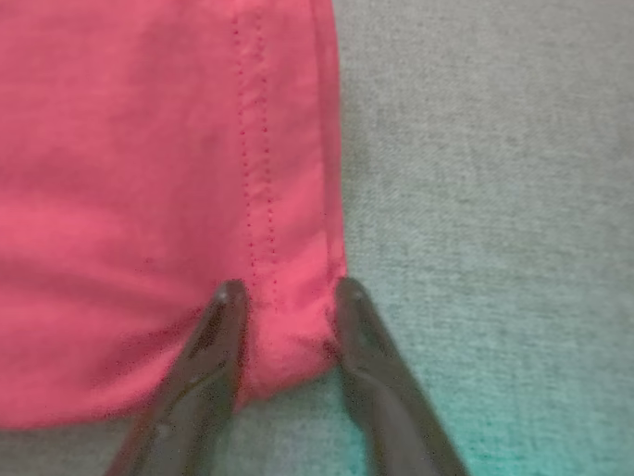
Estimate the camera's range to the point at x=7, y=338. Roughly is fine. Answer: 0.07 m
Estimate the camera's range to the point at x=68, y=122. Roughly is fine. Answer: 0.09 m
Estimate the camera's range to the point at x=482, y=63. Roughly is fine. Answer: 0.15 m
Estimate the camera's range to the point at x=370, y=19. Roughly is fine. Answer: 0.15 m
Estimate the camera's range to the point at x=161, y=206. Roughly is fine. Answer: 0.09 m
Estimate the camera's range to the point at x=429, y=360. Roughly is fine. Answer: 0.10 m
